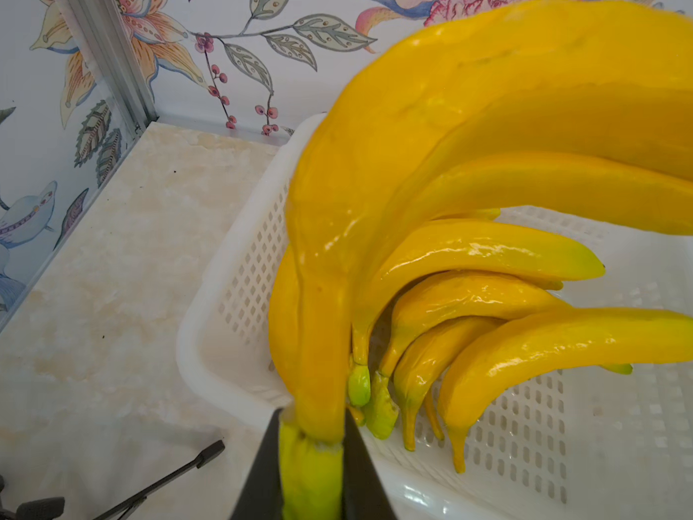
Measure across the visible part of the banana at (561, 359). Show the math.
Actual size ≈ 15.8 cm
Edge pixels: (442, 417), (664, 311)
Size in the image = √((664 - 442)² + (417 - 311)²) = 246 px
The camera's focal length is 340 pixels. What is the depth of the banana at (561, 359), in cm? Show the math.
Depth = focal length × actual size / size in the image = 340 × 15.8 / 246 = 21.8 cm
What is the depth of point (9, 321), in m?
0.318
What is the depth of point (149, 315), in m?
0.326
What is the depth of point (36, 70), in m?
0.351
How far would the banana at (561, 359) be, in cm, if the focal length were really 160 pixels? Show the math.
Depth = focal length × actual size / size in the image = 160 × 15.8 / 246 = 10.3 cm
